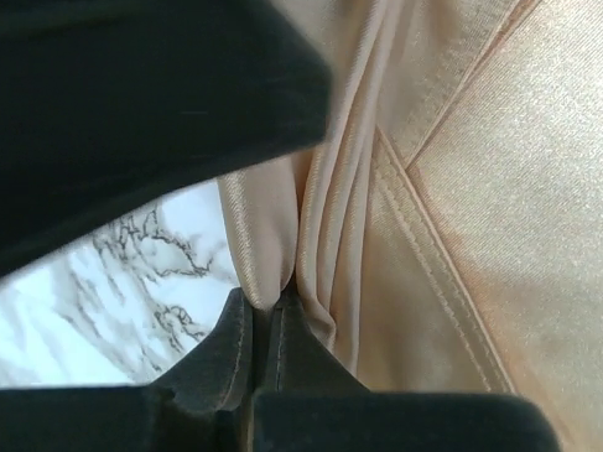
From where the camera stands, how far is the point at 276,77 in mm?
69

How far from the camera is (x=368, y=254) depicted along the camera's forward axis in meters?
0.136

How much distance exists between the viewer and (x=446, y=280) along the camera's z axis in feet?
0.427

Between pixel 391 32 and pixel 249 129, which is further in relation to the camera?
pixel 391 32

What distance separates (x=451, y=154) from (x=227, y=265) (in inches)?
3.18

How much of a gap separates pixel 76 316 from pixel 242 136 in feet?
0.563

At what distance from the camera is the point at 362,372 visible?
0.477 ft

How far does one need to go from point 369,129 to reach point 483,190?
0.107 ft

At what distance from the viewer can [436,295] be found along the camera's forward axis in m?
0.132

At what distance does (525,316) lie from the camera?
4.93 inches

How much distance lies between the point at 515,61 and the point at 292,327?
0.080 metres

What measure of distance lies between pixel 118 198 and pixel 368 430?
43mm

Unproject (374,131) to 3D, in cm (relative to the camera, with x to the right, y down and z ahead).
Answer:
(1.9, -2.4, 12.7)

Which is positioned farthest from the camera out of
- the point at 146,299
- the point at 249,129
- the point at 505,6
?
the point at 146,299

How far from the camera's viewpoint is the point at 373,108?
12.3 centimetres

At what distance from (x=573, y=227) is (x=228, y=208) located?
0.272 ft

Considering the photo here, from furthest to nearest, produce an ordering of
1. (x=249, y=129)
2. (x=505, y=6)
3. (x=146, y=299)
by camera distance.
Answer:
1. (x=146, y=299)
2. (x=505, y=6)
3. (x=249, y=129)

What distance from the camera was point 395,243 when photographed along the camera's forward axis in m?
0.133

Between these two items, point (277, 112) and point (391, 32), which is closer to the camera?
point (277, 112)

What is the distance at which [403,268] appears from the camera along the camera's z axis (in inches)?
5.27

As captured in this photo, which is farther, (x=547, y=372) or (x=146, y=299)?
(x=146, y=299)

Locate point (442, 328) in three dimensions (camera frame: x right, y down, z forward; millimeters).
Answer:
(38, 28, 133)

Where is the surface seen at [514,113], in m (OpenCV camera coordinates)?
(0.051, -0.027, 0.117)
